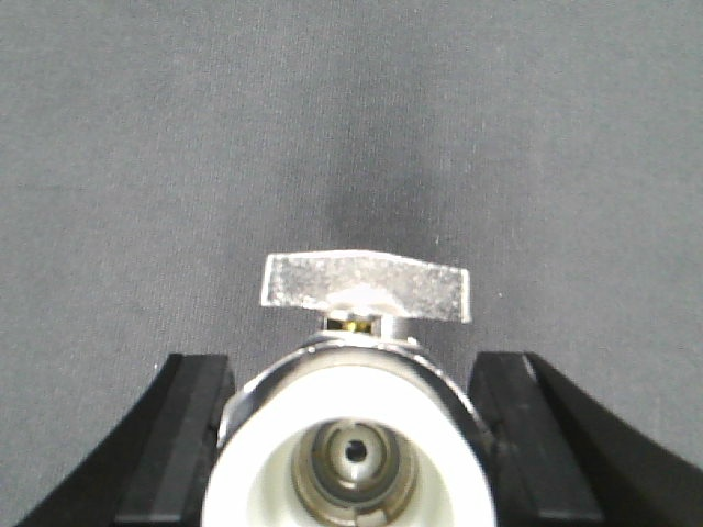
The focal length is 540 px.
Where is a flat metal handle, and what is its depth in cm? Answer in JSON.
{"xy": [365, 288], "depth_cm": 11.9}
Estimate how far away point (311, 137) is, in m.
0.333
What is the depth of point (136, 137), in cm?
33.0
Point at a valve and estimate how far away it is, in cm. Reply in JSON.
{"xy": [352, 438], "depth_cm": 11.8}
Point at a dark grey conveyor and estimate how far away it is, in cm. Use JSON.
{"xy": [165, 142], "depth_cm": 33.0}
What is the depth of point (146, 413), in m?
0.095
